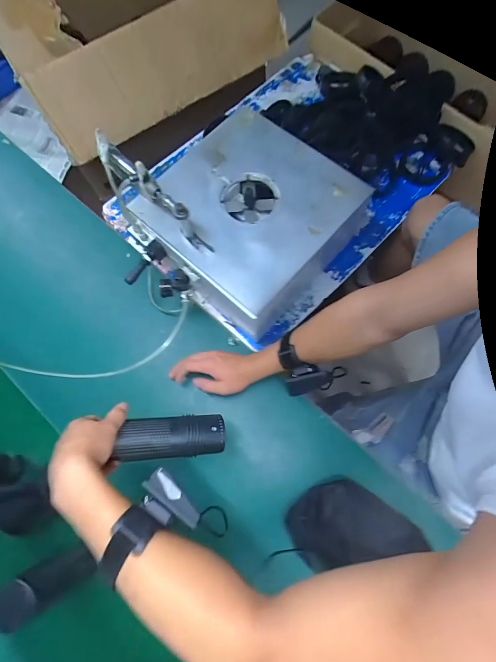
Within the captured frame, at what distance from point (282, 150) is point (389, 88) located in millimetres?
340

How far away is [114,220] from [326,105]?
0.57 meters

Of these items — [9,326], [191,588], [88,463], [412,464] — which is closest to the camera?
[191,588]

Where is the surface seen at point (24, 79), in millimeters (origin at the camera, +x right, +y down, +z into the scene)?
(-480, -537, 715)

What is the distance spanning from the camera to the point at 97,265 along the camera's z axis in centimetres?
69.4

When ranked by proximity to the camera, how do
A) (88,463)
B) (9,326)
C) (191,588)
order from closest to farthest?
(191,588), (88,463), (9,326)

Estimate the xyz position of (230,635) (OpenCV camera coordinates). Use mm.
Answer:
(-13, 232, 255)

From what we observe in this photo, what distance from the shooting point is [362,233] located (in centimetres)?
72.4

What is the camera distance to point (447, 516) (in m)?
0.55

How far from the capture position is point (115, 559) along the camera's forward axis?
0.29 m

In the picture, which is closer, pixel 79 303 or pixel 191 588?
pixel 191 588

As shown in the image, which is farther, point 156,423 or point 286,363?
point 286,363

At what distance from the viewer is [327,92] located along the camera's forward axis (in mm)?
859

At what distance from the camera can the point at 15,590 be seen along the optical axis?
0.40 m

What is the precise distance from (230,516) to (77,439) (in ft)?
1.02

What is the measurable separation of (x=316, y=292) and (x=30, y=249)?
2.021 feet

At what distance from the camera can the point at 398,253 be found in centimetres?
82.2

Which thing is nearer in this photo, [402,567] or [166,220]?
[402,567]

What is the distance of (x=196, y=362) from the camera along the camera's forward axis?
57.4cm

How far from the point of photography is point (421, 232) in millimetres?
687

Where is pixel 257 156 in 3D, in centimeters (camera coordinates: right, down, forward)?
(1.6, -30.8, 59.0)

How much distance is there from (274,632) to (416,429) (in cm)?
45.3

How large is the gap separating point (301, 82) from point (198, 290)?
638 mm
